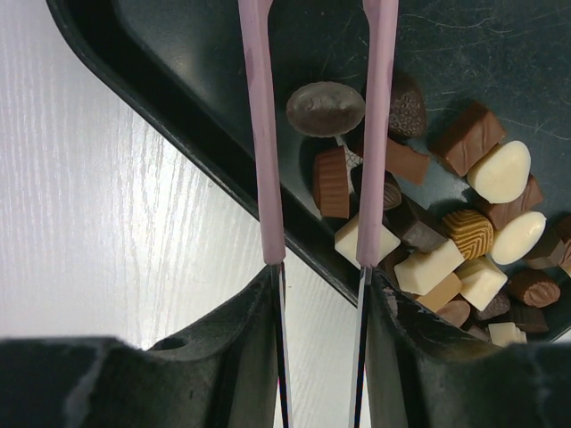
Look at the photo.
The lateral offset of the chocolate near column 475, row 133 from the gripper fingertips is 0.077 m to the right.
Relative to the end effector, the black tray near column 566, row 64 falls on the right.
The fingertips would draw even with the chocolate near column 475, row 133 after a forward move of 0.075 m.
